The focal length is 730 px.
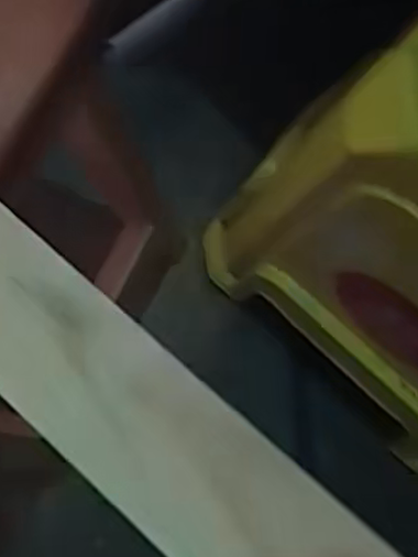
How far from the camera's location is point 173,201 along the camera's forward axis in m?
0.937

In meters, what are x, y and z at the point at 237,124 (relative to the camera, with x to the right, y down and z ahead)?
(0.035, -0.191, 0.882)

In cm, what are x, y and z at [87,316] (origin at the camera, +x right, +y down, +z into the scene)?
(-5.2, 1.5, 31.3)

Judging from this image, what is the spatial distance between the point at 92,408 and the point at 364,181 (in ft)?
0.850

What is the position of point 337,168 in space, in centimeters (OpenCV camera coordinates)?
(8.8, -7.7, 50.2)

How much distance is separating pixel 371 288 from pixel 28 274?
35.4 cm

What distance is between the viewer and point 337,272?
62.4cm

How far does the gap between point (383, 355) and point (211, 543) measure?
0.408 m

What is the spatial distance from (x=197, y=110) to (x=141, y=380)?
0.620m

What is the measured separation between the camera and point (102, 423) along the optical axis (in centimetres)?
30.8

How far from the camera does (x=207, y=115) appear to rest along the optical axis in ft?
2.885

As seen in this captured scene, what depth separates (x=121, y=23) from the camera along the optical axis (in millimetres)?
849

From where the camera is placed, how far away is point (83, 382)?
309 millimetres

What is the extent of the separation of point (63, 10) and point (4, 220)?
14.8cm

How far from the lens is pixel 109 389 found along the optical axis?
310mm

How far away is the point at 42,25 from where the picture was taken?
0.393 m

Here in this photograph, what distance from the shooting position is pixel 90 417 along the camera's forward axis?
307mm

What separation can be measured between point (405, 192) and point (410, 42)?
94mm
